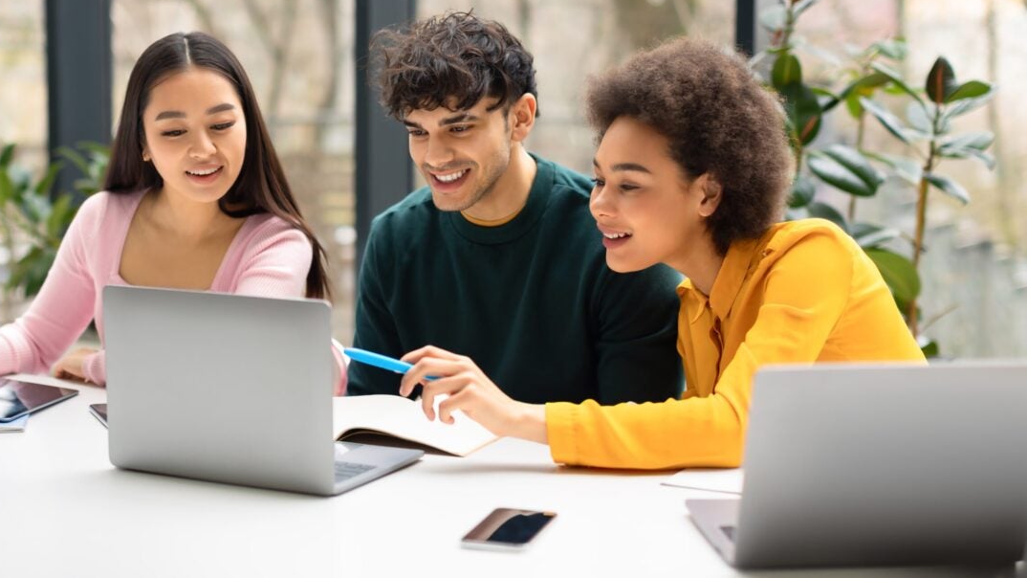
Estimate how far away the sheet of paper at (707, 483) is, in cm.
138.5
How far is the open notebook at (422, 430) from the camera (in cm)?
162.0
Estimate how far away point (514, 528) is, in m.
1.203
